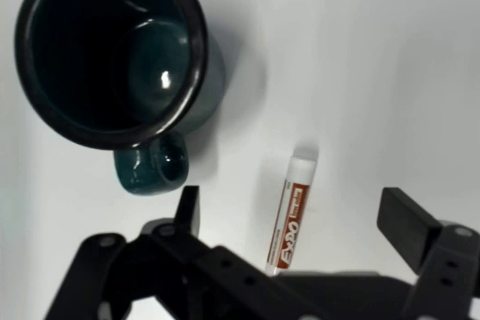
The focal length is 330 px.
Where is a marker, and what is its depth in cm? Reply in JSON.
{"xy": [291, 218], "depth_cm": 23.9}
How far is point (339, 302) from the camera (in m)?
0.085
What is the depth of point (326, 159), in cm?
24.8
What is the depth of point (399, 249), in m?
0.140
